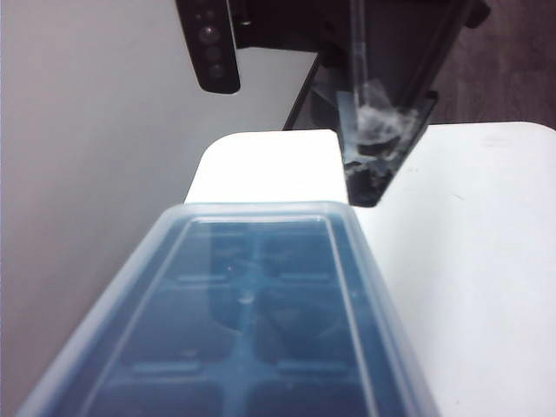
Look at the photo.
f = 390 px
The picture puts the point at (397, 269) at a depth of 37.9cm.
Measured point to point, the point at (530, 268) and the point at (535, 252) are 1.9cm apart.
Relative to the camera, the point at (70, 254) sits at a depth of 71.7cm.
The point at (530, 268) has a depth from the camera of 34.7cm.
